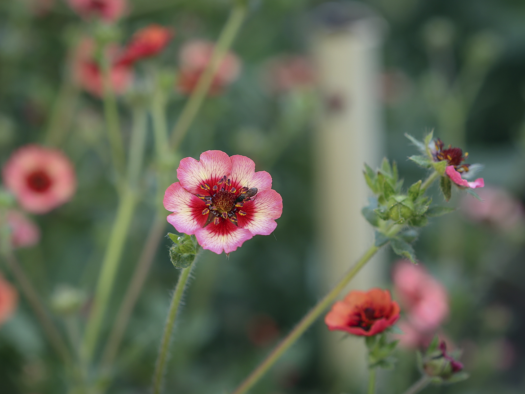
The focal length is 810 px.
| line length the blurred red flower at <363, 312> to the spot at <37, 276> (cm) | 16.9 |
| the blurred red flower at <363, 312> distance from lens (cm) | 18.1 |
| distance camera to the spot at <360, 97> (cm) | 30.7 |
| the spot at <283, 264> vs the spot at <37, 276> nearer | spot at <37, 276> |
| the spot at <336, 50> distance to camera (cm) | 30.4 |
